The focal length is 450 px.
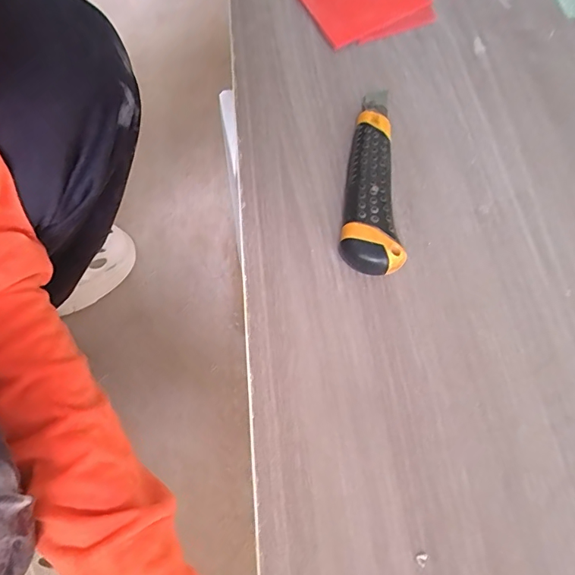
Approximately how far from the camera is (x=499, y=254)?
0.311 m

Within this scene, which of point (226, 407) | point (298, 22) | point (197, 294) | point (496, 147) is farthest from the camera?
point (197, 294)

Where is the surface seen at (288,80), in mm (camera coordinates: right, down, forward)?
(1, -177, 382)

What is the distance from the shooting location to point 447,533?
23.1cm

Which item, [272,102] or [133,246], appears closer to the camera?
[272,102]

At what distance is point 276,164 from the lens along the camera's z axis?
34.0 centimetres

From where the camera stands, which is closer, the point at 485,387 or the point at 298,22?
the point at 485,387

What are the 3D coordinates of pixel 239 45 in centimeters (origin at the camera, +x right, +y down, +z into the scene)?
(-4.3, -21.4, 39.5)

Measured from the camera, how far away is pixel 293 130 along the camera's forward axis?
0.357m

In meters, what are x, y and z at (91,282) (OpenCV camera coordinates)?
(-0.257, -0.006, 0.584)

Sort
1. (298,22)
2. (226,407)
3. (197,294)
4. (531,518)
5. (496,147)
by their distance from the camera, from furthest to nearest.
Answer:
1. (197,294)
2. (226,407)
3. (298,22)
4. (496,147)
5. (531,518)

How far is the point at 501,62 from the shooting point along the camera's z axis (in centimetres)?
41.1

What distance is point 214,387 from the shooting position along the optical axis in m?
0.572

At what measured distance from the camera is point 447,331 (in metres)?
0.282

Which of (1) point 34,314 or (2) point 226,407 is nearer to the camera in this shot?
(1) point 34,314

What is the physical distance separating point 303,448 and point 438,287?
138 millimetres

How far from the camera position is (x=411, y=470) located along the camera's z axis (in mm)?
245

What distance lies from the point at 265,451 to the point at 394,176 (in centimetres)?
21.7

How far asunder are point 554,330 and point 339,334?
137mm

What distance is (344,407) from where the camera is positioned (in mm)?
261

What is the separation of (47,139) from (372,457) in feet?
0.883

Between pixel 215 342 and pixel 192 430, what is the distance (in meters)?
0.115

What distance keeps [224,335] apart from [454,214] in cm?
36.3
